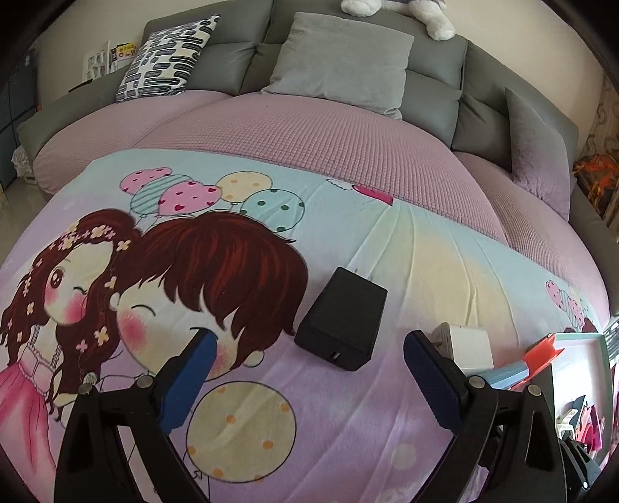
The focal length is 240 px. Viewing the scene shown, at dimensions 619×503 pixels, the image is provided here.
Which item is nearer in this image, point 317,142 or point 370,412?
point 370,412

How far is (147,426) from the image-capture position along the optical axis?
0.144 feet

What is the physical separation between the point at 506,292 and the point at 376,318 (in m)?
0.191

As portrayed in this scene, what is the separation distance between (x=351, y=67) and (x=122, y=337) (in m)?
0.734

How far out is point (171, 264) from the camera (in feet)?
0.502

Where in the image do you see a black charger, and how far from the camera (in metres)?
(342, 319), 0.124 metres

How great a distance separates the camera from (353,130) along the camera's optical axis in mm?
394

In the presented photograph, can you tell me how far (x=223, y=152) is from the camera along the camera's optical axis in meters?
0.295

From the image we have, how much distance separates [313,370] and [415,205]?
24.0 centimetres

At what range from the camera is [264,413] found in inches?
4.40

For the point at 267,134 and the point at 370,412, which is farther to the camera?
the point at 267,134

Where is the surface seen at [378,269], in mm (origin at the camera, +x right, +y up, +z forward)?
(56, -2, 185)

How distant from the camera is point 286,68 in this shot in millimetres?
491

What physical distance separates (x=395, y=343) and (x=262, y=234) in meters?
0.129

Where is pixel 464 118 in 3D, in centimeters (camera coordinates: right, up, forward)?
(56.0, 53.1, 59.1)

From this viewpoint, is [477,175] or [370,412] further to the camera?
[477,175]

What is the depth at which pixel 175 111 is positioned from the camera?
0.448 metres

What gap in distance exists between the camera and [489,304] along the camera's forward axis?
0.588 ft

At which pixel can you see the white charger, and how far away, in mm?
(466, 344), 129 mm
